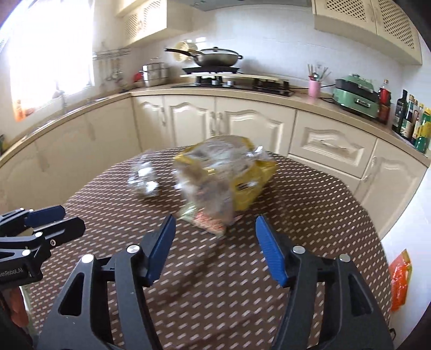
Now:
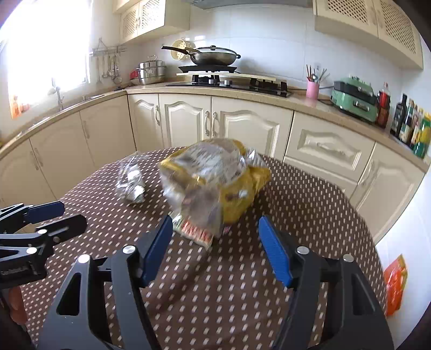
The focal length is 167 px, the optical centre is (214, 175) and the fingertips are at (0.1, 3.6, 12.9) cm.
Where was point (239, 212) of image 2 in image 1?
[249, 201]
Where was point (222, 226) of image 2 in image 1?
[234, 215]
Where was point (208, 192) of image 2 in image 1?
[220, 183]
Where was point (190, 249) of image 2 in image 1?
[204, 238]
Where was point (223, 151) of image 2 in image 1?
[231, 146]
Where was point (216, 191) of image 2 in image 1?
[228, 182]
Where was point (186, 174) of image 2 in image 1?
[199, 167]
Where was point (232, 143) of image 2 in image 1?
[240, 140]
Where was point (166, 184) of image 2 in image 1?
[181, 177]
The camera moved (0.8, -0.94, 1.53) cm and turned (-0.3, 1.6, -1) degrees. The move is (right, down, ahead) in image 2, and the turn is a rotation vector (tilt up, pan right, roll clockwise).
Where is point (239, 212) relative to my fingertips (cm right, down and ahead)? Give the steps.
In image 1: (249, 201)
Lens distortion: small
With the camera's turn undone = (249, 201) rotated by (0.3, -1.6, 1) degrees = (244, 201)
Parallax in y = 201 - 212 = -11 px
Pixels from centre = 201 - 175 = 26 px
Depth = (focal length × move down - pixels from centre × move ahead) / parallax = (167 × (-0.94) - 26 × 1.53) / (-11) = (-156.98 - 39.78) / (-11) = -196.76 / (-11) = 17.9 cm
Right of the camera ≈ 2.8 cm
Down from the camera ≈ 4.1 cm
Offset = (right, down, depth) - fingertips = (2.8, 4.1, 17.9) - (0.1, 3.6, 12.9) = (2.7, 0.5, 5.0) cm
Is that point where the fingertips would close? no
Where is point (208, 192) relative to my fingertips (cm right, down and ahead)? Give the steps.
In image 1: (220, 183)
Lens distortion: small
With the camera's turn undone = (220, 183) rotated by (0.3, -1.6, 1) degrees = (215, 182)
Parallax in y = 182 - 192 = -10 px
Pixels from centre = 182 - 175 = 7 px
Depth = (focal length × move down - pixels from centre × move ahead) / parallax = (167 × (-0.94) - 7 × 1.53) / (-10) = (-156.98 - 10.71) / (-10) = -167.69 / (-10) = 16.8 cm
Right of the camera = (x - centre x) × depth / focal length = (208 - 214) × 16.8 / 167 = -0.6 cm
Down from the camera = (y - centre y) × depth / focal length = (192 - 175) × 16.8 / 167 = 1.7 cm
Offset = (right, down, depth) - fingertips = (-0.6, 1.7, 16.8) - (0.1, 3.6, 12.9) = (-0.7, -1.9, 3.9) cm
Is that point where the fingertips would close? no
